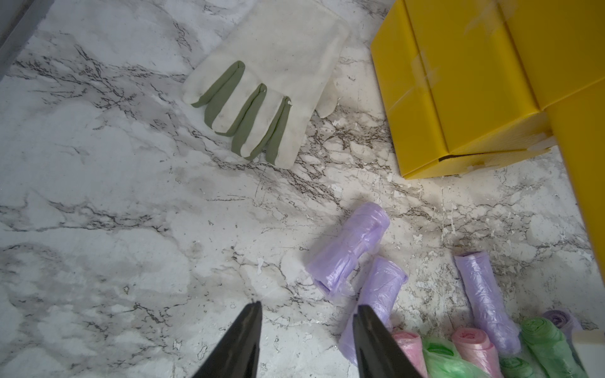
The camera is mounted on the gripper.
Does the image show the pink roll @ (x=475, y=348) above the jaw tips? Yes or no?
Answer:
No.
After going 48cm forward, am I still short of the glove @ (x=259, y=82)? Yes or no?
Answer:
No
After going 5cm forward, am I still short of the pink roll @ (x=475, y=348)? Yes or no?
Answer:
Yes
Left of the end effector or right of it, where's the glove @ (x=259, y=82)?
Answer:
Left.
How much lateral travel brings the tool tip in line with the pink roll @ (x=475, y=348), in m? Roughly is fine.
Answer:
From here, 0.18m to the right.
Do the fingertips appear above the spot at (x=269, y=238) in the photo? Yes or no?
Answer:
No.
